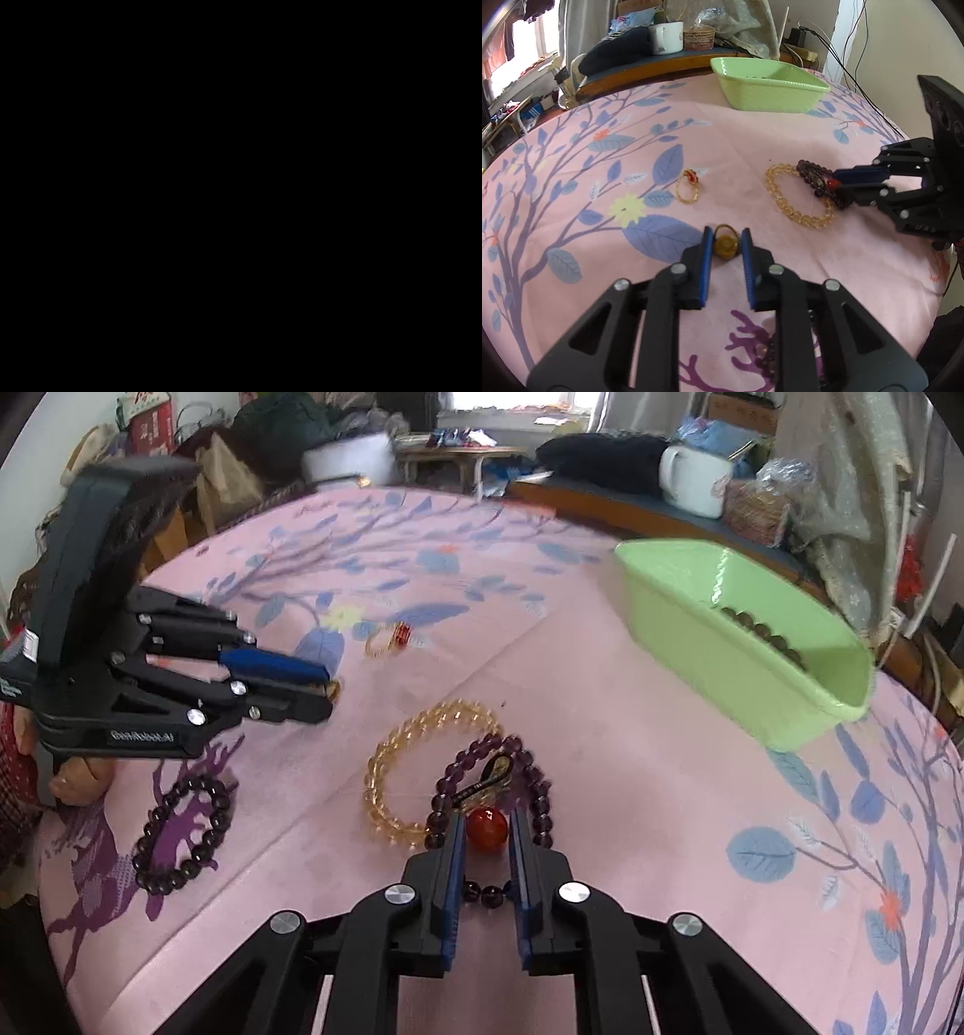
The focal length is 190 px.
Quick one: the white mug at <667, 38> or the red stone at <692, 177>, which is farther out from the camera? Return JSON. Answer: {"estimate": "white mug"}
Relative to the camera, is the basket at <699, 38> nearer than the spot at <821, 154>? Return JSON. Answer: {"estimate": false}
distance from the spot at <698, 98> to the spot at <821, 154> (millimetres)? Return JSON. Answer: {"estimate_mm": 199}
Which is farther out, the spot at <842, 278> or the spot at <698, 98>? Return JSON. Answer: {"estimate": "spot at <698, 98>"}
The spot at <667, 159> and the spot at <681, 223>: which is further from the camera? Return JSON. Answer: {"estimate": "spot at <667, 159>"}
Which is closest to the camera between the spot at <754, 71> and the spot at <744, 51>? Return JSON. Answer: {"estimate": "spot at <754, 71>"}
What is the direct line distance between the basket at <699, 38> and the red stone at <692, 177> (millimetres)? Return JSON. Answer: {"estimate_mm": 403}
